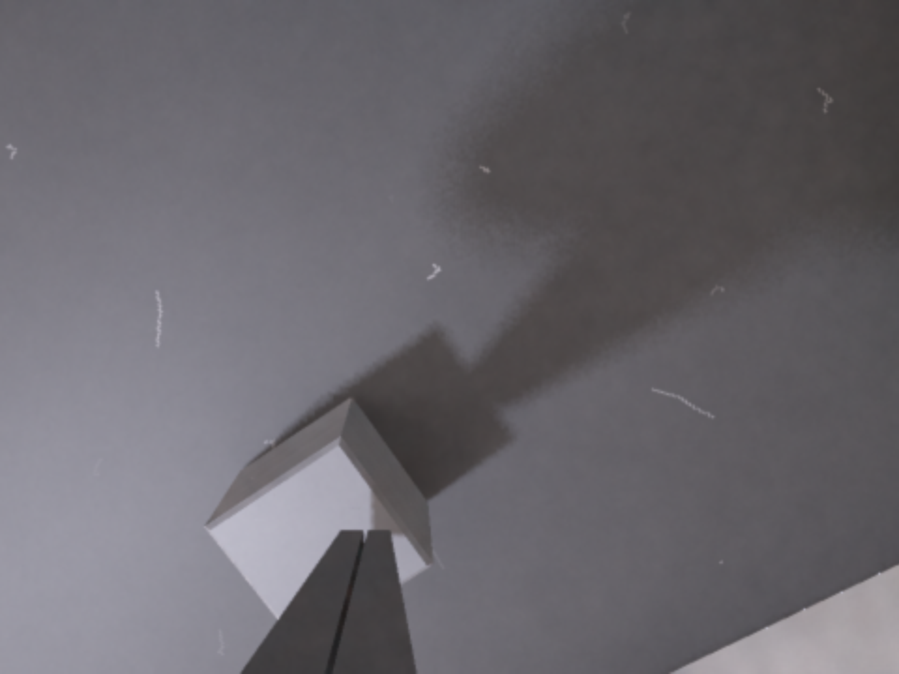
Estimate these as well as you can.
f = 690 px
Along the approach axis, how far is the cube ahead of the jaws (cm)?
Answer:
around 0.7 centimetres
Given the gripper's current pointing direction, how far ahead of the fingertips is the spot at (804,405) (cm)?
Answer:
around 4.5 centimetres
So is the cube left of the fingers, or right of them?
Answer:
left
